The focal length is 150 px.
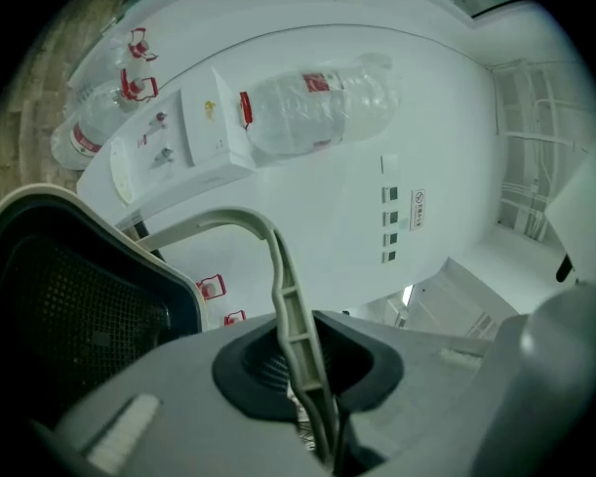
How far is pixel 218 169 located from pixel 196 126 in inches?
4.51

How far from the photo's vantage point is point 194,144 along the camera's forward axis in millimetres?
260

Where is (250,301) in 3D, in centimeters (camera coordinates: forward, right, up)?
(84.3, -29.4, -39.0)

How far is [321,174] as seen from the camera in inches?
23.33

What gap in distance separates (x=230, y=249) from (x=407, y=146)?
3.325ft

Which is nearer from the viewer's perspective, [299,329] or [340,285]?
[299,329]

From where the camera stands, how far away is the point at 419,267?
885 millimetres

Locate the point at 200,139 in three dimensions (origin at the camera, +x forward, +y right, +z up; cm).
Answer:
(25.8, -22.0, 22.0)

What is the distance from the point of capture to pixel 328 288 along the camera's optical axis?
85.8cm

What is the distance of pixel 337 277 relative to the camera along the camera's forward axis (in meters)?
0.829

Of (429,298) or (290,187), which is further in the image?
(429,298)

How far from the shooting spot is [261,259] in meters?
0.735

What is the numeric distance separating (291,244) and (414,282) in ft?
3.338

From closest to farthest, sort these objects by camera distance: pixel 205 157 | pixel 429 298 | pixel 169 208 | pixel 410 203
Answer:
pixel 205 157 → pixel 169 208 → pixel 410 203 → pixel 429 298

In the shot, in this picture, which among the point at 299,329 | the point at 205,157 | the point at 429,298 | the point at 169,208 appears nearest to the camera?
the point at 299,329

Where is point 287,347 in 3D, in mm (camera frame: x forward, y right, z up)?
(79, -7, -68)

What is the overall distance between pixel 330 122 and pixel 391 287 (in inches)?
42.32

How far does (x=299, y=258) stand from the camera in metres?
0.752

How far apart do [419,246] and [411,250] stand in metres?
0.079

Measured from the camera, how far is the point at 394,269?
856 mm

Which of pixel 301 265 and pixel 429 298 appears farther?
pixel 429 298

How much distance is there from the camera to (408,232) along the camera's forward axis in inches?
29.49

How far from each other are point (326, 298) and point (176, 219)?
0.952m
